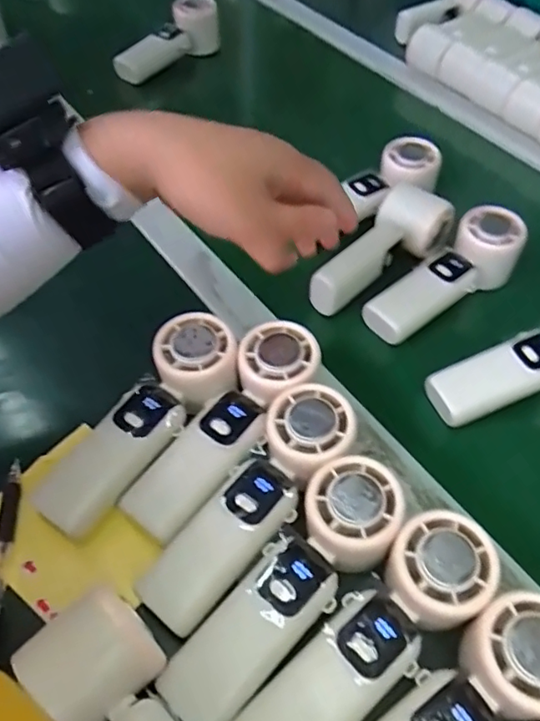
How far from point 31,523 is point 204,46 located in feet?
2.140

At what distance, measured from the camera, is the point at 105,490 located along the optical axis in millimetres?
355

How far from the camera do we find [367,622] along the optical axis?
291 millimetres

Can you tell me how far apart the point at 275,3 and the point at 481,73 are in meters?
0.408

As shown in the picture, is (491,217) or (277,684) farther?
(491,217)

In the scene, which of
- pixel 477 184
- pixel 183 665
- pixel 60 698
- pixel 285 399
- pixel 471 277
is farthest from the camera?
pixel 477 184

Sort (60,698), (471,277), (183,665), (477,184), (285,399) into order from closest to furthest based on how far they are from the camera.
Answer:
(60,698)
(183,665)
(285,399)
(471,277)
(477,184)

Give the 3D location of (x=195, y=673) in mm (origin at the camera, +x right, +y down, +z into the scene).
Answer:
(-38, 161, 289)

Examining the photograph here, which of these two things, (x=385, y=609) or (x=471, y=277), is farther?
(x=471, y=277)

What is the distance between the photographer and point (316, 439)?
0.342 meters

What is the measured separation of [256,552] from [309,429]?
78 mm

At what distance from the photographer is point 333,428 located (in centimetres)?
34.4

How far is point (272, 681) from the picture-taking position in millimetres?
287

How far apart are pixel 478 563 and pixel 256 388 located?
0.565 feet

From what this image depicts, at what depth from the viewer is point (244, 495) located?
33.6 cm

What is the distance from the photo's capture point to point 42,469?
0.373m

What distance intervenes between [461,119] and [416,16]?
0.199 metres

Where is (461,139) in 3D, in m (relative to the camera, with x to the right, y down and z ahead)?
(0.248, -0.283, 0.723)

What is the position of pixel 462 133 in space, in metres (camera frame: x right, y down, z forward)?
(0.248, -0.291, 0.721)

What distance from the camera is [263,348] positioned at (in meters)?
0.386

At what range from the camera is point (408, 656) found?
11.25 inches

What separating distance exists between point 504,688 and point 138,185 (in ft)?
1.044

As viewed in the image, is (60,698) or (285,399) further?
(285,399)
